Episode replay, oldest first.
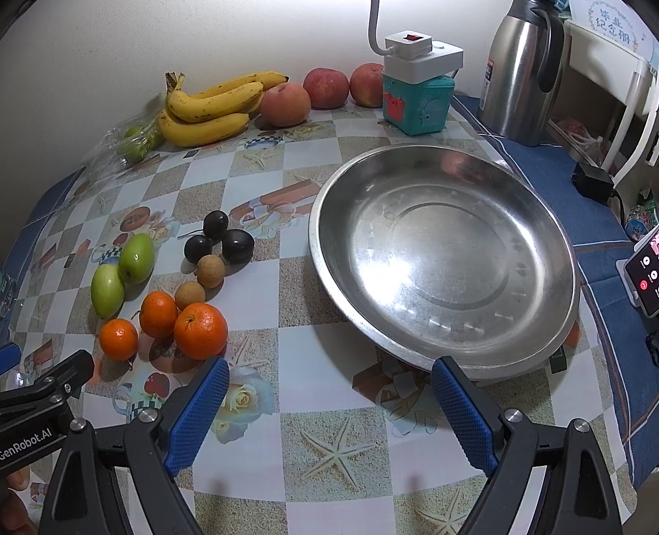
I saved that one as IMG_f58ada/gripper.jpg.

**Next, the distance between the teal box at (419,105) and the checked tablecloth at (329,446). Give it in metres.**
0.363 m

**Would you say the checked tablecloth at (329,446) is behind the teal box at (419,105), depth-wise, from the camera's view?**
nope

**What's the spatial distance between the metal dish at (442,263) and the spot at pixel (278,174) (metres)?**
0.197 m

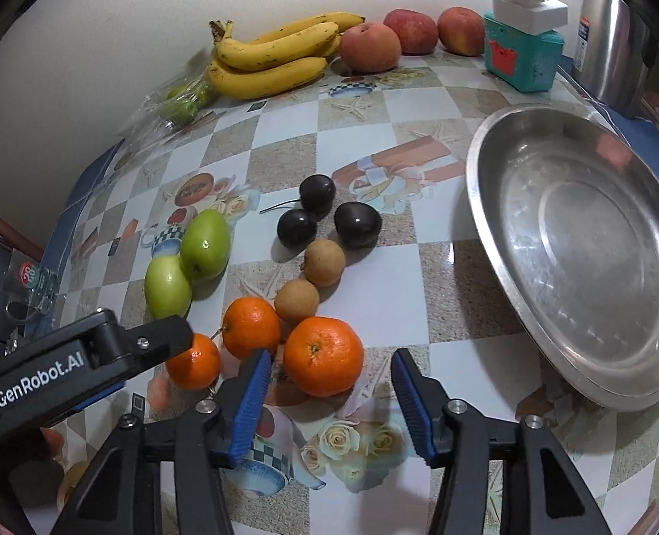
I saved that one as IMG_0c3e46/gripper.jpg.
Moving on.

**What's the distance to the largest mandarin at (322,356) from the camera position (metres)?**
0.117 m

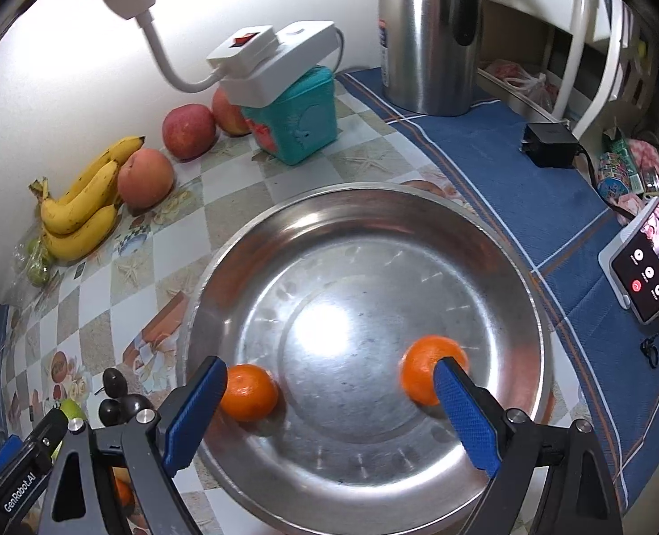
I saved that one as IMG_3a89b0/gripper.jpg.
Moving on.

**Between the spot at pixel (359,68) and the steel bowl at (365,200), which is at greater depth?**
the spot at pixel (359,68)

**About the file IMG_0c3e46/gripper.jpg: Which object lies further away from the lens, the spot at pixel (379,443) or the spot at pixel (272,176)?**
the spot at pixel (272,176)

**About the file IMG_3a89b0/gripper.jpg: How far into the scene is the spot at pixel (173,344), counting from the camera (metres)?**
0.190 m

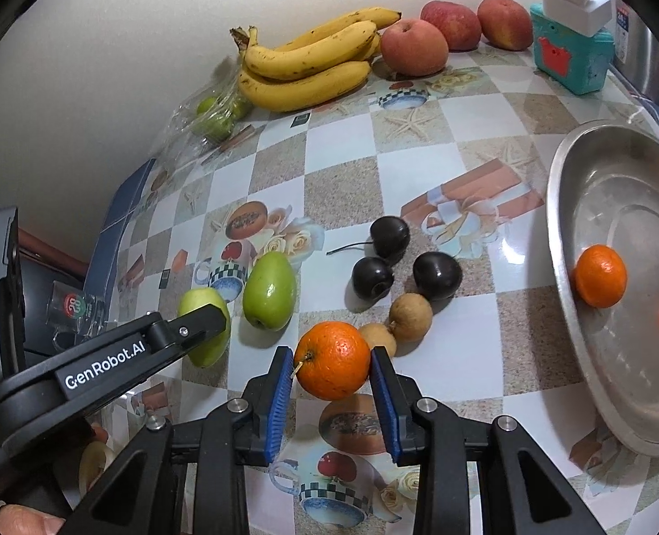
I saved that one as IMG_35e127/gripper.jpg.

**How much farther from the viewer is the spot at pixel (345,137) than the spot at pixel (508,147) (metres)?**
0.068 m

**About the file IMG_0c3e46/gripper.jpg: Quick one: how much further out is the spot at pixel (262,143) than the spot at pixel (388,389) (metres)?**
0.110 m

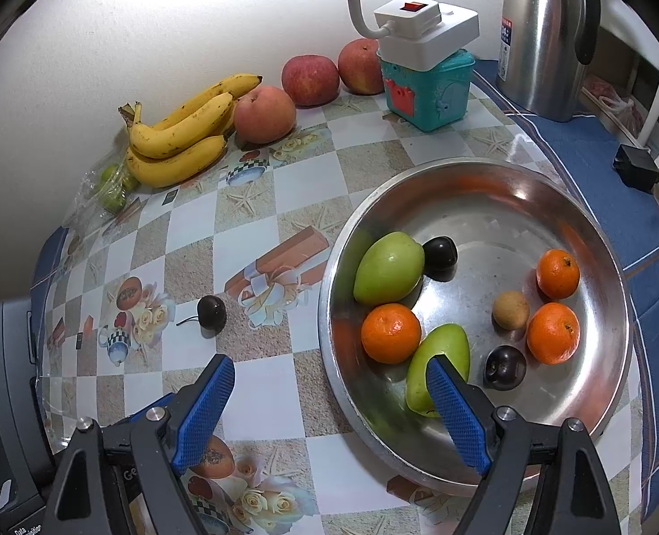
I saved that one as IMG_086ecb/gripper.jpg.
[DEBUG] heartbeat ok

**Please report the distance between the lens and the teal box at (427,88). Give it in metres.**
0.200 m

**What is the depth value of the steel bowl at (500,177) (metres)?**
0.182 m

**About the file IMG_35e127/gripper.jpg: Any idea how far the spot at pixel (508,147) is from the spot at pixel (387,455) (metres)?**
0.234 m

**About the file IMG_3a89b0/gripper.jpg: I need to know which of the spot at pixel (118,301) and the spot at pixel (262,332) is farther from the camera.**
the spot at pixel (118,301)

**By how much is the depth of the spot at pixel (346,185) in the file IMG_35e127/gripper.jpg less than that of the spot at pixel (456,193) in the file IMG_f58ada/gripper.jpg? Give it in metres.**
0.044 m

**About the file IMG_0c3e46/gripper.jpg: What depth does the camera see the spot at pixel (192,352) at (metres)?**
0.141 m

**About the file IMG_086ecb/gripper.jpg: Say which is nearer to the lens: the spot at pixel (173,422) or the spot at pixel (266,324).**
the spot at pixel (173,422)

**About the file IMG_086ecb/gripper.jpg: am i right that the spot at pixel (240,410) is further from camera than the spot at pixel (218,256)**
nope

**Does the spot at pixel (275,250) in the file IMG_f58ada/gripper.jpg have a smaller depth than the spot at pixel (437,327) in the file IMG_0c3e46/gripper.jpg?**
nope

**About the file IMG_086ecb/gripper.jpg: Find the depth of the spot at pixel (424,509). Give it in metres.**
0.118 m

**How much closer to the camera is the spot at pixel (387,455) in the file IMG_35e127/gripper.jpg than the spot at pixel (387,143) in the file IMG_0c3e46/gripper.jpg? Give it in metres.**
0.070 m

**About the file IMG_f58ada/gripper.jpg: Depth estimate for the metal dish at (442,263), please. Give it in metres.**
0.214 m

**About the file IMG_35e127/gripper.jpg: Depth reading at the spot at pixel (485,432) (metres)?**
0.062 m

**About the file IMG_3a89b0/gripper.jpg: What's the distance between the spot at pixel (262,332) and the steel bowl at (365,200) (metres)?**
0.120 m

